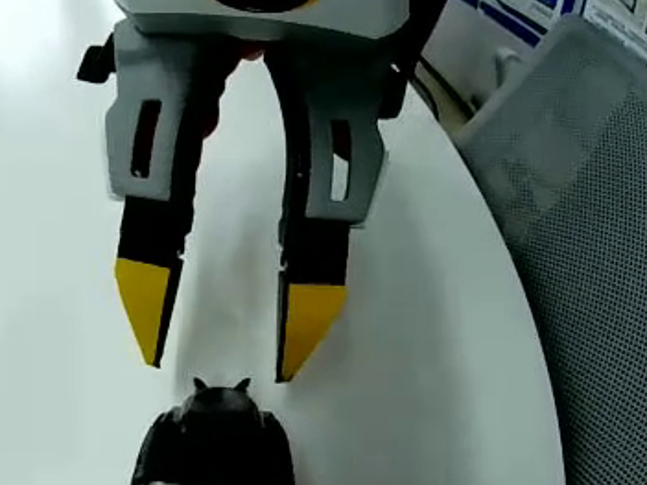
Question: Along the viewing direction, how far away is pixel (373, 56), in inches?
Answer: 4.7 in.

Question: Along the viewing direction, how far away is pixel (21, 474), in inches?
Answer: 4.5 in.

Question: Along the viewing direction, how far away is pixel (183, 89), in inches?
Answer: 4.6 in.

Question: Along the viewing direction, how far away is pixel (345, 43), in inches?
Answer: 4.3 in.

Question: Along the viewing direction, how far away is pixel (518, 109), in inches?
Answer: 12.3 in.

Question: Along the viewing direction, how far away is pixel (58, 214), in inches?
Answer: 8.8 in.

